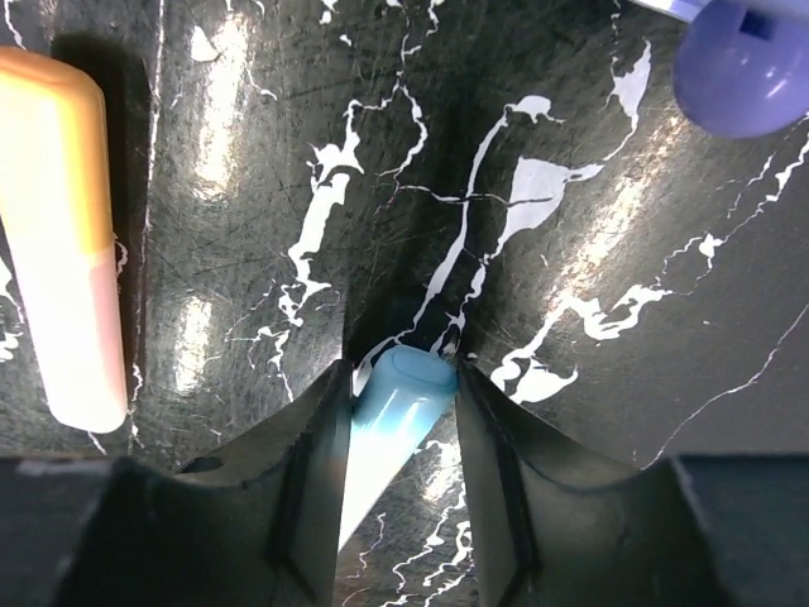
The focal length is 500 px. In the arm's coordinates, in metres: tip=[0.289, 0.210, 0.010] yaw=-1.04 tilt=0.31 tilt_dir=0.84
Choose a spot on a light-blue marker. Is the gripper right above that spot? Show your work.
Light-blue marker: at (393, 424)
Going straight down, the gripper lands at: (403, 373)
Gap right in the picture ≈ -0.002 m
Gap up in the picture ≈ -0.005 m
Picture right, in the arm's axes = (cos(yaw), sin(yaw)) = (cos(-1.04), sin(-1.04)) = (0.506, -0.862)
Picture up, in the arm's axes = (-sin(yaw), cos(yaw)) = (0.862, 0.506)
Move = gap right × picture right + gap up × picture up = -0.002 × (0.506, -0.862) + (-0.005) × (0.862, 0.506) = (-0.005, -0.001) m
Target = tip + move = (0.289, 0.210) + (-0.005, -0.001) = (0.284, 0.209) m
Distance to move = √((-0.005)² + (-0.001)²) = 0.005 m
Lined up (within 0.02 m)? 0.005 < 0.02, so yes
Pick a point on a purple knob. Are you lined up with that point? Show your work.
Purple knob: at (740, 65)
Going straight down, the gripper lands at: (403, 373)
Gap right in the picture ≈ 0.048 m
Gap up in the picture ≈ 0.089 m
Picture right, in the arm's axes = (cos(yaw), sin(yaw)) = (cos(-1.04), sin(-1.04)) = (0.506, -0.862)
Picture up, in the arm's axes = (-sin(yaw), cos(yaw)) = (0.862, 0.506)
Move = gap right × picture right + gap up × picture up = 0.048 × (0.506, -0.862) + 0.089 × (0.862, 0.506) = (0.101, 0.004) m
Target = tip + move = (0.289, 0.210) + (0.101, 0.004) = (0.390, 0.214) m
Distance to move = √(0.101² + 0.004²) = 0.101 m
Lined up (within 0.02 m)? 0.101 ≥ 0.02, so no
